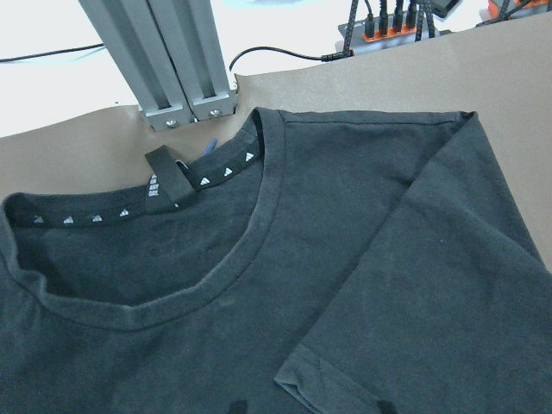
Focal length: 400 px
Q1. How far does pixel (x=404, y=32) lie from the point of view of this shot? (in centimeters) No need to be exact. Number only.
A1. 42

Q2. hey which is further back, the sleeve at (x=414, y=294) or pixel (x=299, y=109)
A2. pixel (x=299, y=109)

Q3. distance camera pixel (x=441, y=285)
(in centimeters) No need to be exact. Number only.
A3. 26

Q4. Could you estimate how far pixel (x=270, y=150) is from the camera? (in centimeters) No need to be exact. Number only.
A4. 28

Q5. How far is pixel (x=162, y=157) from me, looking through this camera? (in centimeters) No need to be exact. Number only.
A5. 28

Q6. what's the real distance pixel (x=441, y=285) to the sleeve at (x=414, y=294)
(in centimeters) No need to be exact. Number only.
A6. 2

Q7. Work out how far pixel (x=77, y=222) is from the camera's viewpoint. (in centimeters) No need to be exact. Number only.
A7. 28

